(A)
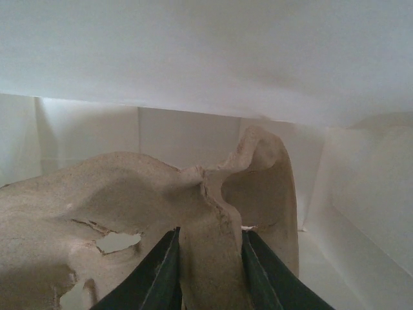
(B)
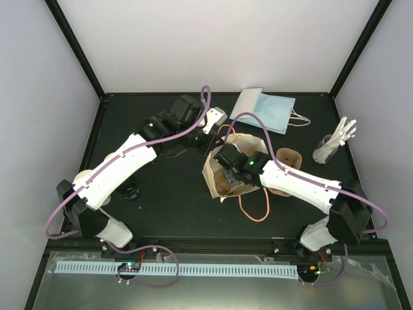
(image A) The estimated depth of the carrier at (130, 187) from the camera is 0.093 m.
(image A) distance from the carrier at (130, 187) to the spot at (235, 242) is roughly 0.042 m
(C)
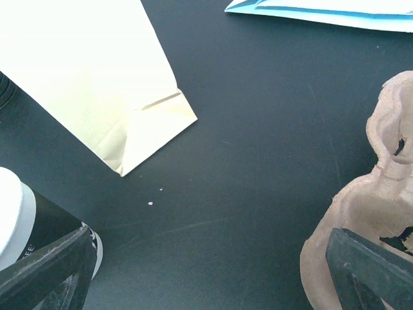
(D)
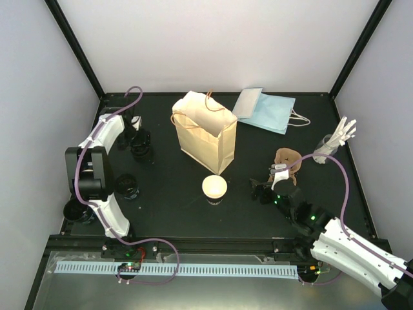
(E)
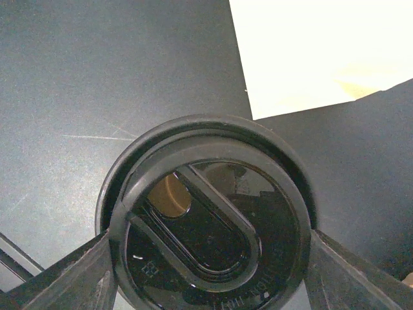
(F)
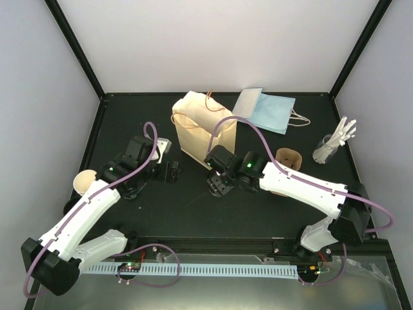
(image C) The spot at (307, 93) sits 0.275 m from the camera.
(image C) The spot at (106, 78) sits 0.214 m from the camera.
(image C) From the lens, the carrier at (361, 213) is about 0.176 m away.
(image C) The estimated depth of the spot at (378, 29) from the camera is 0.287 m.
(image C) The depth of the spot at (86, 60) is 0.196 m.
